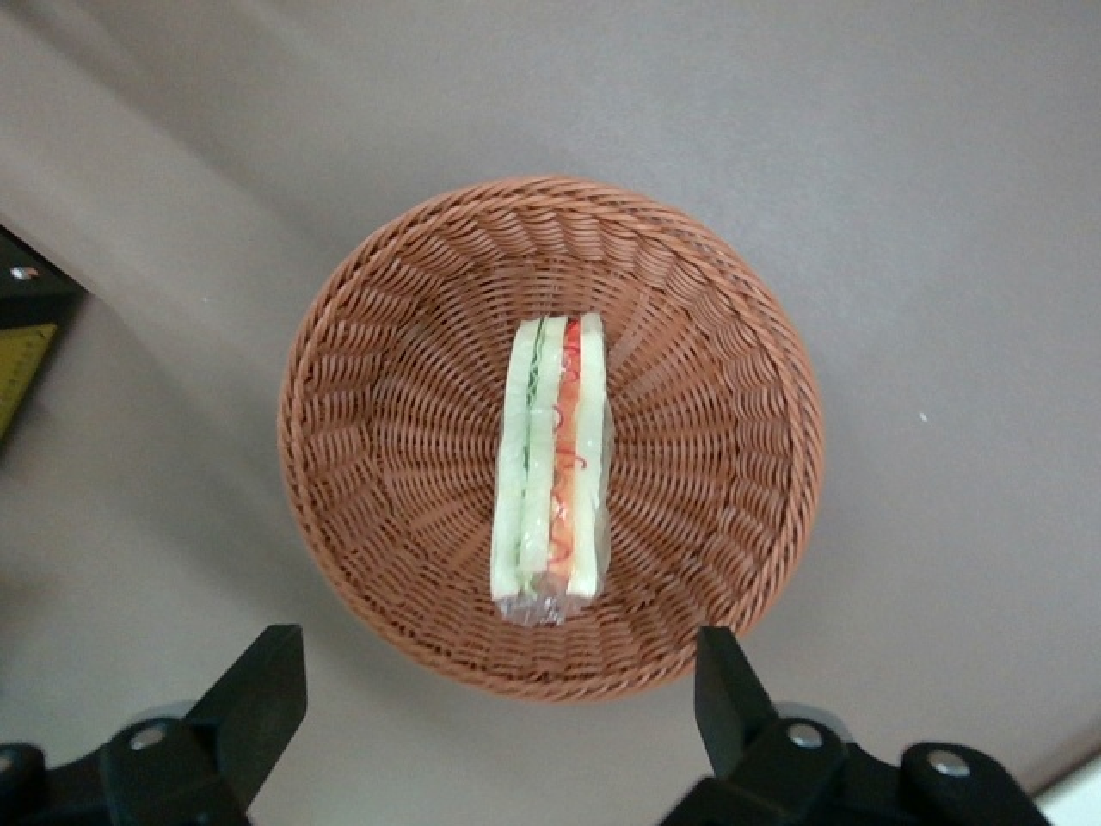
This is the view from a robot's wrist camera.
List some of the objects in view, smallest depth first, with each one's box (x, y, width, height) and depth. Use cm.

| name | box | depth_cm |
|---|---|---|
| wrapped sandwich | [490, 313, 122, 312] | 29.5 |
| black yellow box | [0, 225, 84, 224] | 38.5 |
| brown wicker basket | [279, 177, 543, 523] | 40.1 |

